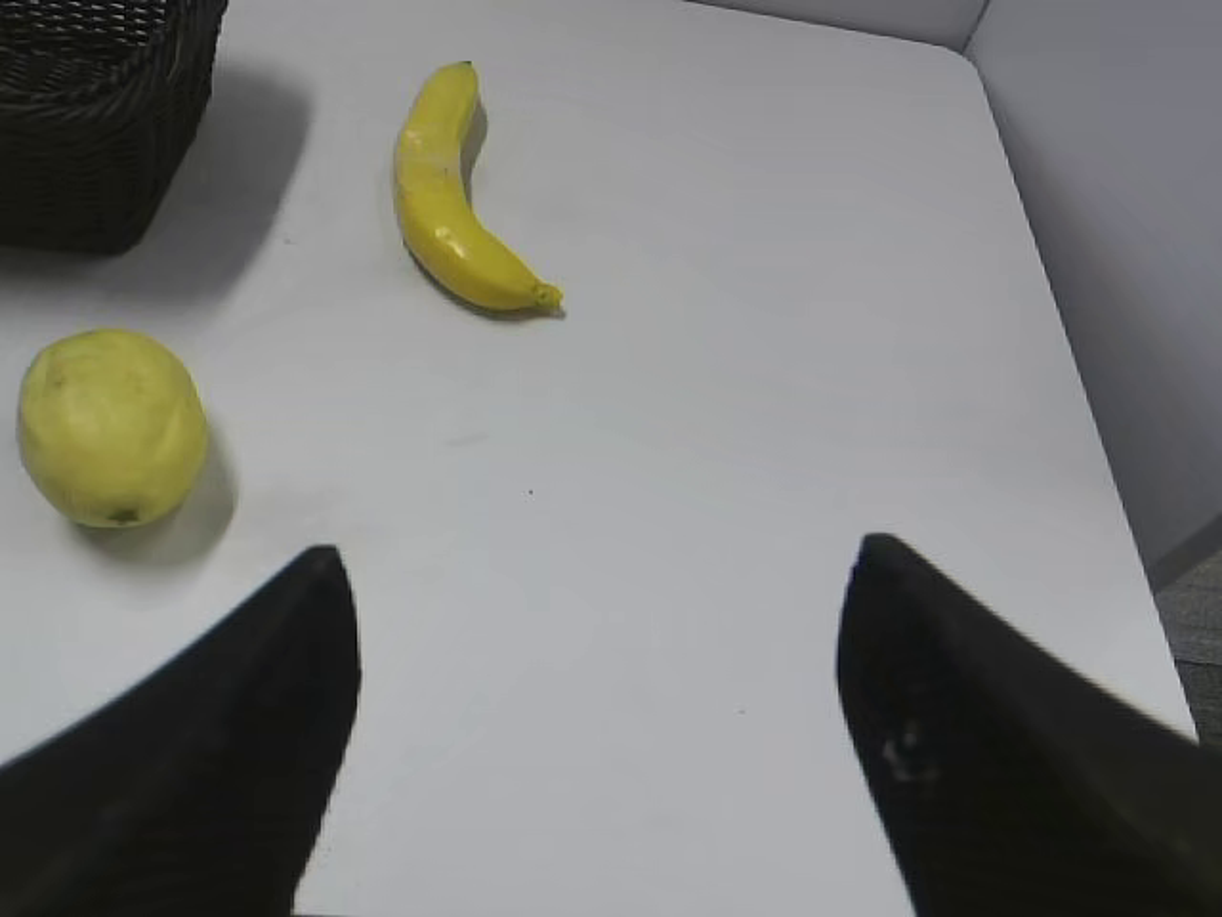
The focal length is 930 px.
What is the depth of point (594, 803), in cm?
33.0
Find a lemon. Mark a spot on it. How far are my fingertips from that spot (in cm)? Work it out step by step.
Where the fingertips would meet: pixel (606, 620), depth ~ 12.1 cm
Lemon: pixel (111, 425), depth ~ 33.3 cm
Ahead = object depth - fingertip depth = 33.3 - 12.1 = 21.2 cm
Right of the fingertips ~ -17.6 cm
Down from the fingertips ~ -2.5 cm
Total distance = sqrt(ahead**2 + right**2 + down**2) = sqrt(21.2**2 + (-17.6)**2 + (-2.5)**2) = 27.7 cm
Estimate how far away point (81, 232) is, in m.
0.438
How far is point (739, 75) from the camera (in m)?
0.623
